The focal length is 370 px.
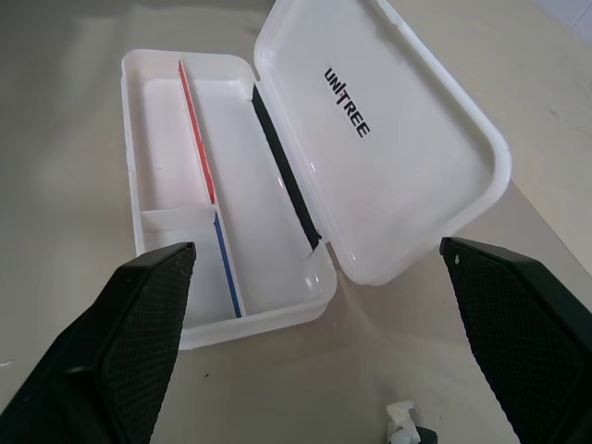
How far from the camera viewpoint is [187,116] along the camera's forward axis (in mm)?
241

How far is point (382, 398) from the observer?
0.530ft

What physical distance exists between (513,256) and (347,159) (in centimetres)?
11.7

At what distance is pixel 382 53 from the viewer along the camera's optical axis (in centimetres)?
17.3

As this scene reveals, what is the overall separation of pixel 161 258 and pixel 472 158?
0.113 m

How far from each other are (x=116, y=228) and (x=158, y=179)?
3.7cm

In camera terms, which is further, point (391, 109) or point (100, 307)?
point (391, 109)

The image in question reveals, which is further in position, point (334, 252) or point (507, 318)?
point (334, 252)

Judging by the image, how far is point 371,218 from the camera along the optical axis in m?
0.170

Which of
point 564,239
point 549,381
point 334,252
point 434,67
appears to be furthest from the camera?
point 564,239

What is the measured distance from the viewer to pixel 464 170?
13.5 centimetres

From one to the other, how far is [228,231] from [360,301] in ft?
0.254

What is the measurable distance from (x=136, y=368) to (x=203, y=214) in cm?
12.4

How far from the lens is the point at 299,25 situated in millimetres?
231

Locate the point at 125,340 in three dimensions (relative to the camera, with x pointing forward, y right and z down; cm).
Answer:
(6.0, -2.8, 2.0)

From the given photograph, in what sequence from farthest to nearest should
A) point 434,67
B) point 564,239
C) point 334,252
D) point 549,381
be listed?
point 564,239, point 334,252, point 434,67, point 549,381

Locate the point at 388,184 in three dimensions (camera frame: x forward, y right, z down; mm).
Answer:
(164, 43, -17)

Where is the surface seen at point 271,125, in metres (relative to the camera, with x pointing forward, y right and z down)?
(0.240, -0.013, -0.063)

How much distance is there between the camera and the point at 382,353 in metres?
0.175

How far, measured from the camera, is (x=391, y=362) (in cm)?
17.3

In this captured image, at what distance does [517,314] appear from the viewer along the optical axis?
7.0cm

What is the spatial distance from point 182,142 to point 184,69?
0.068m
